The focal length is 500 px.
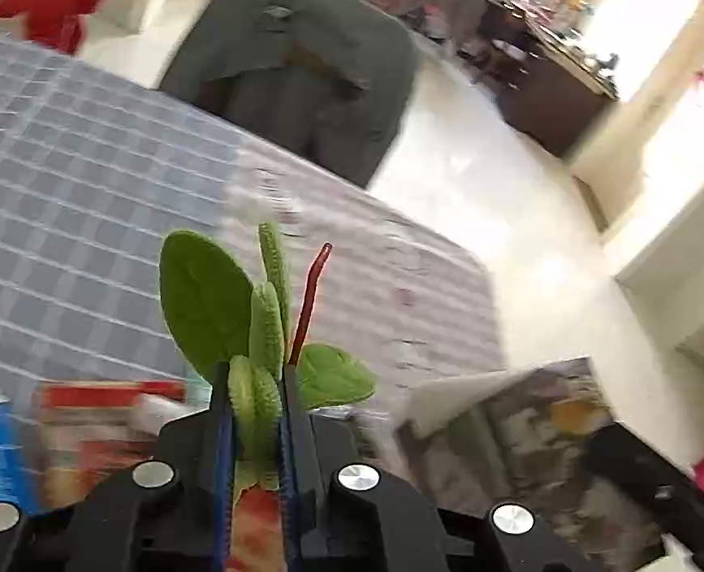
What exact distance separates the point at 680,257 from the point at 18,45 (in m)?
3.487

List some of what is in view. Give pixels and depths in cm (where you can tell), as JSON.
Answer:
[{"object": "red wrapper", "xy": [106, 420], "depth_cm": 28.3}, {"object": "leafy sprig", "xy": [208, 306], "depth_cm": 15.1}, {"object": "printed bag", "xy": [520, 444]}]

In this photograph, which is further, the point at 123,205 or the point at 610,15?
the point at 610,15

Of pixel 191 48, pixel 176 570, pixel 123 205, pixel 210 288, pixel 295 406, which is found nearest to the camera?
pixel 176 570

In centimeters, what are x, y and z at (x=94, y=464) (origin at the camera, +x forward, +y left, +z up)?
(25.6, 14.7, -10.9)

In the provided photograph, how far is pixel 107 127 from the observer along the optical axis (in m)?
0.461

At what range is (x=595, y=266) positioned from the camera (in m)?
2.843

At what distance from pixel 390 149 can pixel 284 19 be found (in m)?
0.384

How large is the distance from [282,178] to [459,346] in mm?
272

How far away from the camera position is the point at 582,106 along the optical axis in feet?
11.467

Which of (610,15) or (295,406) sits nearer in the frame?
(295,406)

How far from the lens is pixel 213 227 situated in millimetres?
457

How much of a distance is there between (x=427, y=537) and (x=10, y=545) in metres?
0.061

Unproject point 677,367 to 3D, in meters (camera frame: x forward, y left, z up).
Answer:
(2.746, -2.162, -0.550)

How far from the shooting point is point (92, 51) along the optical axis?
66.95 inches

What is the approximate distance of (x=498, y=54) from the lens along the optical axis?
147.59 inches

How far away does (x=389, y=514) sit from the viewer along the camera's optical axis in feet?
0.236

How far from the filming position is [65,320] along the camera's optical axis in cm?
32.3
